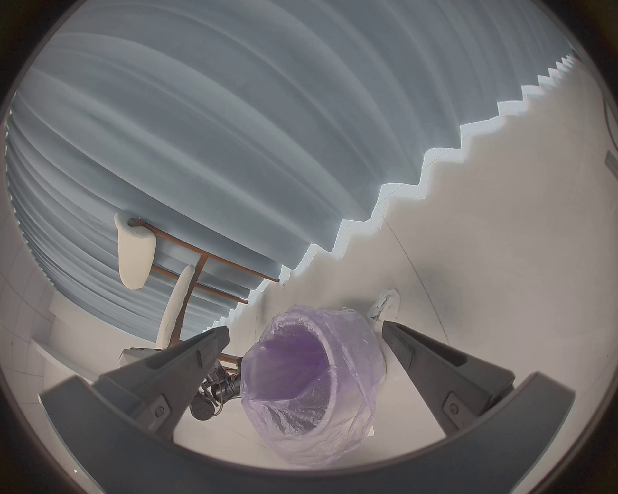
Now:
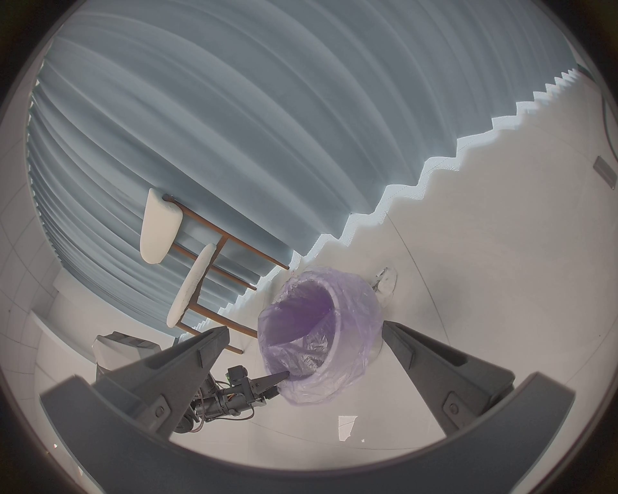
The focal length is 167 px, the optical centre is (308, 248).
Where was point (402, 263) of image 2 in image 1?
[406, 281]
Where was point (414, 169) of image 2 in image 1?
[415, 163]
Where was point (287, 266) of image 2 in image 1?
[276, 279]
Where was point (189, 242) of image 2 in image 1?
[169, 262]
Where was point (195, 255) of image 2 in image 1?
[177, 275]
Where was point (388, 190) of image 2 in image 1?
[384, 189]
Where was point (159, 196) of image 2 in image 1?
[124, 223]
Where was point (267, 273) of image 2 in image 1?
[257, 286]
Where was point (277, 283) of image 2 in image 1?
[269, 295]
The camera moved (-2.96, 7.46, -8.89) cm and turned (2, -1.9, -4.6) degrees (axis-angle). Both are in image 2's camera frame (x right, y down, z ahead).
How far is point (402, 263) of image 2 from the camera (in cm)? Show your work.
Same point in image 1: (406, 281)
Lens distortion: too large to triangulate
Depth ~ 46.7 cm
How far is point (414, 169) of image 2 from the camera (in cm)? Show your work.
Same point in image 1: (415, 163)
Lens distortion: too large to triangulate
Depth ~ 49.4 cm
